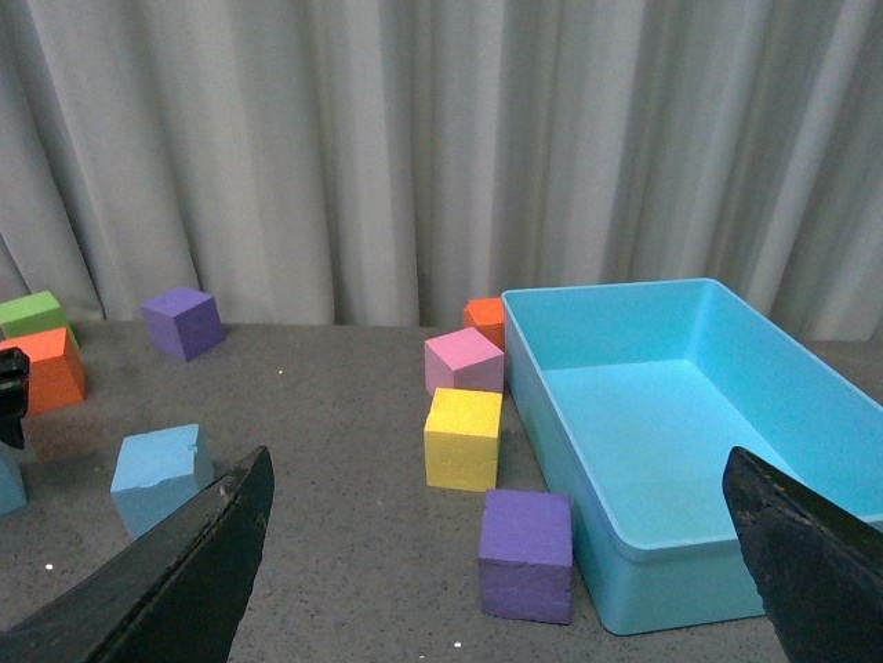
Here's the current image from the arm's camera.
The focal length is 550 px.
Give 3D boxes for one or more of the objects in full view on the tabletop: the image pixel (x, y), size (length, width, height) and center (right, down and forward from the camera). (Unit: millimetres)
- purple cube: [526, 543], [59, 59, 59], [56, 154, 368] mm

